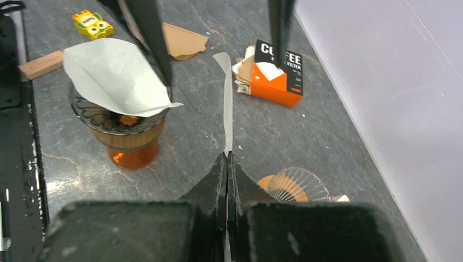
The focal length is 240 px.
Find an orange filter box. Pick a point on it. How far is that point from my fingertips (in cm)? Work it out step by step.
Where the fingertips would meet: at (227, 158), depth ≈ 15.0 cm
Orange filter box: at (277, 87), depth ≈ 53.7 cm
Forward = object depth - fingertip depth = 53.7 - 15.0 = 38.7 cm
Right of the fingertips ≈ 10.8 cm
Down from the fingertips ≈ -11.9 cm
Total distance = √(forward² + right² + down²) = √(38.7² + 10.8² + (-11.9)²) = 41.9 cm
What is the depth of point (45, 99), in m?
0.426
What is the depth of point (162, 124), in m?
0.318
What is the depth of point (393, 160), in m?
0.598
